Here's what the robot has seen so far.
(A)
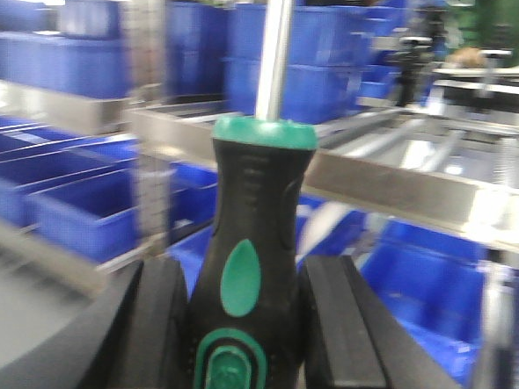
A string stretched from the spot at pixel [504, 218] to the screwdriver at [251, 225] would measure 0.723 metres.
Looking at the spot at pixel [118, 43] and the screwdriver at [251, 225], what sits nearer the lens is the screwdriver at [251, 225].
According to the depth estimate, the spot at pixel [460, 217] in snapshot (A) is 0.751 metres from the camera.
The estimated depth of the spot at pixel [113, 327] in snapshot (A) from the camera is 0.081 metres.
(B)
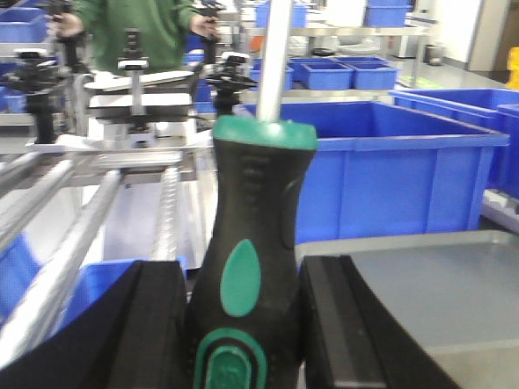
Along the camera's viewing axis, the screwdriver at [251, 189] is 0.105 metres out.
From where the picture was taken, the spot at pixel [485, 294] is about 0.540 metres away.
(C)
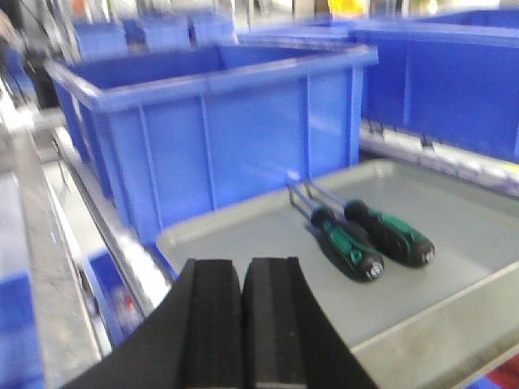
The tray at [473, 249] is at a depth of 0.417 metres.
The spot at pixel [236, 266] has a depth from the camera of 0.423 metres.
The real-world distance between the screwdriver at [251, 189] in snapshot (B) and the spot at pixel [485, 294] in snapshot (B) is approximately 0.526 metres.
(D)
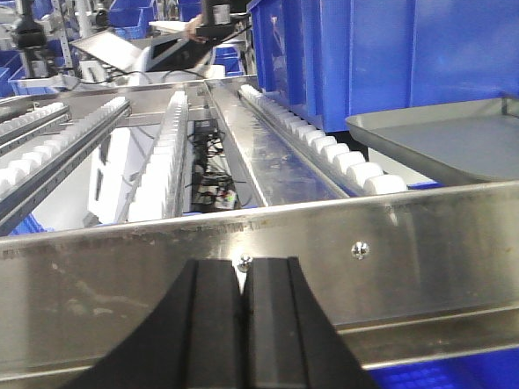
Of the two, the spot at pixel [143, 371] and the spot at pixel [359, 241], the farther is the spot at pixel [359, 241].
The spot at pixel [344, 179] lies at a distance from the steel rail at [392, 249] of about 0.139 metres.
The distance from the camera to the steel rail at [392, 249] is 0.219 metres.
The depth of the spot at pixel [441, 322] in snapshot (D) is 0.238 metres.
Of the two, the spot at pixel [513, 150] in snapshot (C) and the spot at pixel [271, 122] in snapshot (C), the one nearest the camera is the spot at pixel [271, 122] in snapshot (C).
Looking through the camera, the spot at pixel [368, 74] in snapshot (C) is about 0.787 metres away.
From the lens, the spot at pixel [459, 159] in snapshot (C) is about 0.631 metres away.
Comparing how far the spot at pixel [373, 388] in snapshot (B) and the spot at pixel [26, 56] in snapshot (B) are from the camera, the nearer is the spot at pixel [373, 388] in snapshot (B).
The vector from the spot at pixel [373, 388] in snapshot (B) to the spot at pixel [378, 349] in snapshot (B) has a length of 0.009 metres.
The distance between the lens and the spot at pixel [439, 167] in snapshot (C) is 0.560 metres.
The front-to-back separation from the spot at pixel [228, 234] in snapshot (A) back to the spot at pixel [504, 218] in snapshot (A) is 0.609 metres.
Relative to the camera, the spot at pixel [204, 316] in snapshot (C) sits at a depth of 0.091 metres.
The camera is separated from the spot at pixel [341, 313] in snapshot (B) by 0.091 metres.
